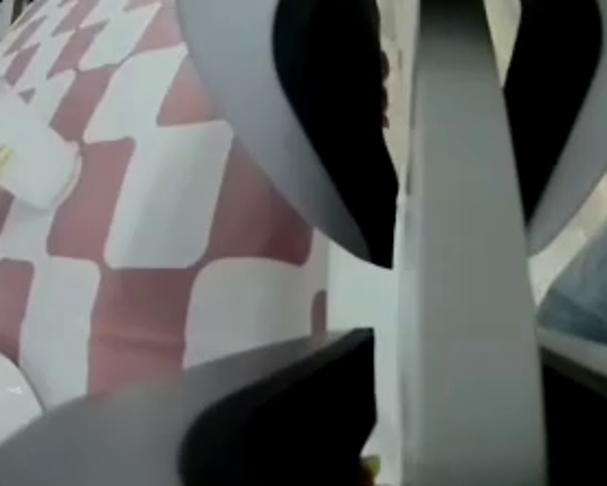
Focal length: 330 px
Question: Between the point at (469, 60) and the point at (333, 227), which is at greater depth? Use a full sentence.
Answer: Of the point at (469, 60) and the point at (333, 227), the one farther from the camera is the point at (333, 227).

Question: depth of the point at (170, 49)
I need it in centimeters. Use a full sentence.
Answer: In camera coordinates, the point at (170, 49) has a depth of 25.5 cm.

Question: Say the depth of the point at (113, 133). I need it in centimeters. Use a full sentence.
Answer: Along the camera's viewing axis, the point at (113, 133) is 23.5 cm out.

